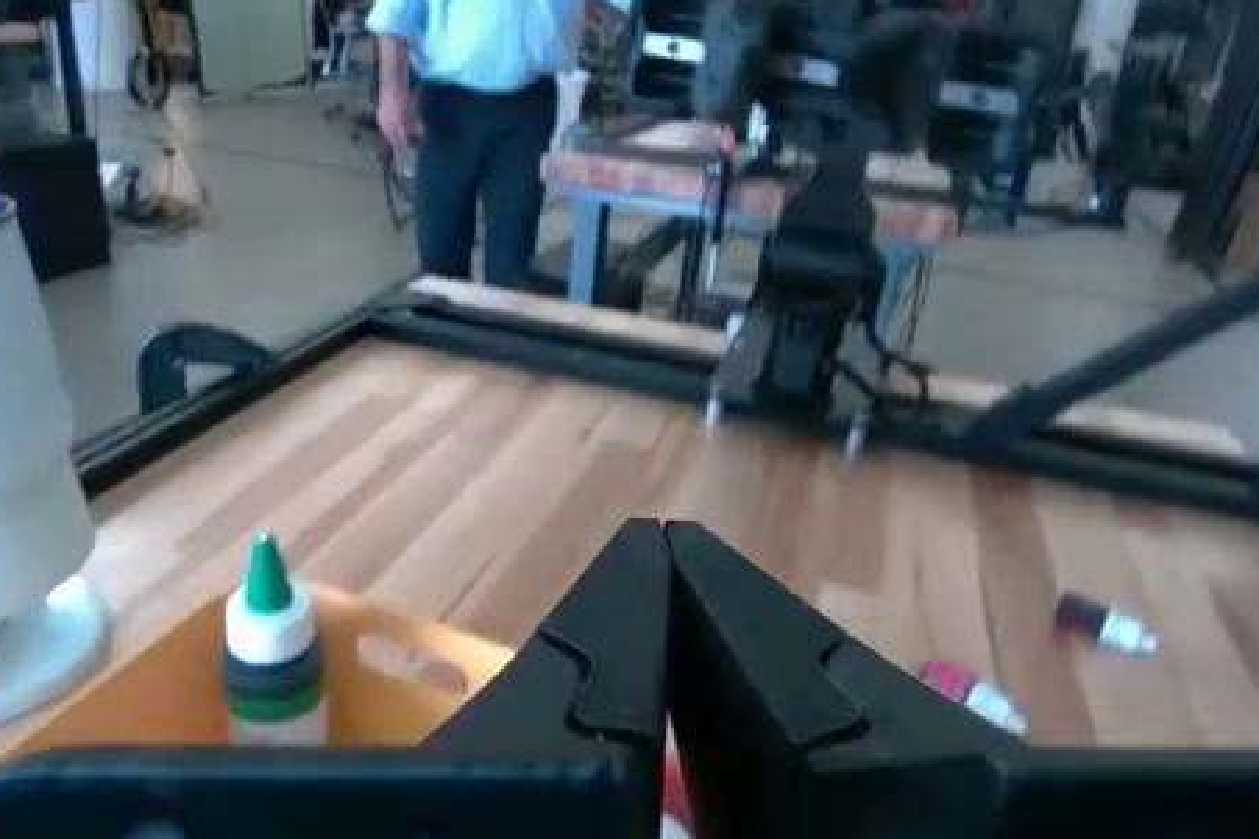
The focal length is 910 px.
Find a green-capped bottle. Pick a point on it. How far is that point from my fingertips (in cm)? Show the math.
Where the fingertips would meet: pixel (674, 568), depth ≈ 11.0 cm
Green-capped bottle: pixel (271, 673), depth ≈ 29.4 cm
Ahead = object depth - fingertip depth = 29.4 - 11.0 = 18.4 cm
Right of the fingertips ≈ -11.4 cm
Down from the fingertips ≈ 6.7 cm
Distance = sqrt(ahead^2 + right^2 + down^2) = sqrt(18.4^2 + (-11.4)^2 + 6.7^2) = 22.7 cm
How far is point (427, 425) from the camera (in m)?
0.65
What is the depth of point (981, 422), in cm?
66.7
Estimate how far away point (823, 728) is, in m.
0.06
